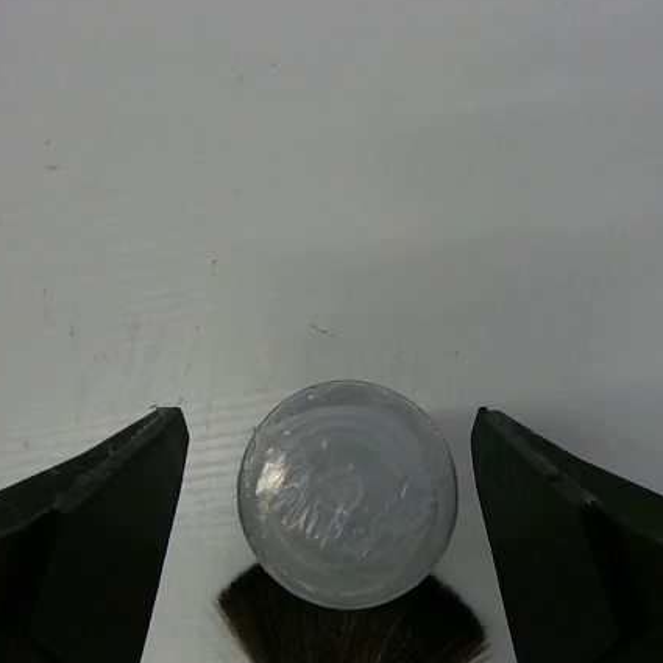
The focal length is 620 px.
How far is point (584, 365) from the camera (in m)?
0.206
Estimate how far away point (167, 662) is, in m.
0.193
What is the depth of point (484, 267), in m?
0.215
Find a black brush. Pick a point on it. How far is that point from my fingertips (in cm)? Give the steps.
Where the fingertips would meet: at (325, 422), depth ≈ 14.9 cm
Black brush: at (378, 659), depth ≈ 18.4 cm
Forward = object depth - fingertip depth = 18.4 - 14.9 = 3.5 cm
Right of the fingertips ≈ 1.6 cm
Down from the fingertips ≈ 7.7 cm
Total distance = √(forward² + right² + down²) = √(3.5² + 1.6² + 7.7²) = 8.6 cm
